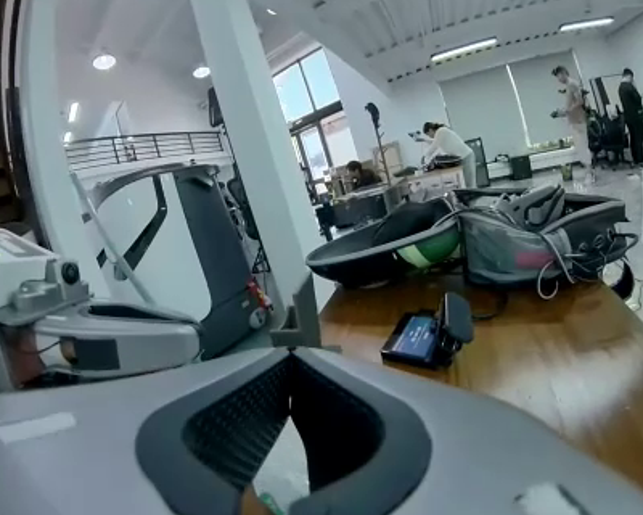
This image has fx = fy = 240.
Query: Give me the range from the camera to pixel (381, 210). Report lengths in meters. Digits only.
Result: 1.451
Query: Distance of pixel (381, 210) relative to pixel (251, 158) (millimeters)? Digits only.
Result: 820
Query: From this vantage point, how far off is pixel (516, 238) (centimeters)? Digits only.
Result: 37.9
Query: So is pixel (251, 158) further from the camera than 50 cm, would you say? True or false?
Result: True.
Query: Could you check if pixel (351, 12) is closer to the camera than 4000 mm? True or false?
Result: True.
